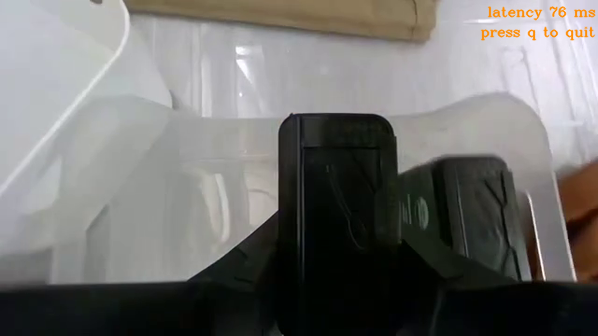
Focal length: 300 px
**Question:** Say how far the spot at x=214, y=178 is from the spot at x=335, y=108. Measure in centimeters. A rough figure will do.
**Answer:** Just about 9 centimeters.

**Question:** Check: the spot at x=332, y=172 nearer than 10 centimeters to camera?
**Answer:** Yes

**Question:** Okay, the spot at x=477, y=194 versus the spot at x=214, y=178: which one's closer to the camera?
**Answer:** It looks like the spot at x=477, y=194 is nearer.

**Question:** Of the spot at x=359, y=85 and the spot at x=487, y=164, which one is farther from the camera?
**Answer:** That's the spot at x=359, y=85.

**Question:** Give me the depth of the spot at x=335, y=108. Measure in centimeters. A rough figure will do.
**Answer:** 21 centimeters, roughly.

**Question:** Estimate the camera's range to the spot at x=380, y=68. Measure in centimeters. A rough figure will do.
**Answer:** Somewhere near 22 centimeters.

